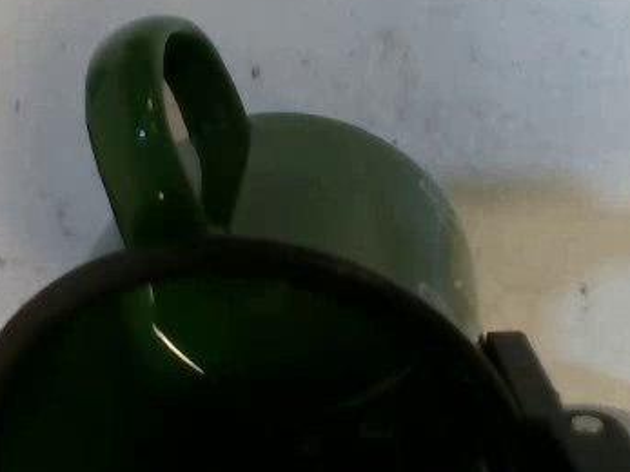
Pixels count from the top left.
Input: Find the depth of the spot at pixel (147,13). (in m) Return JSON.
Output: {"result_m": 0.250}
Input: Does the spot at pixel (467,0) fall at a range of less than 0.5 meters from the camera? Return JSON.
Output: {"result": true}
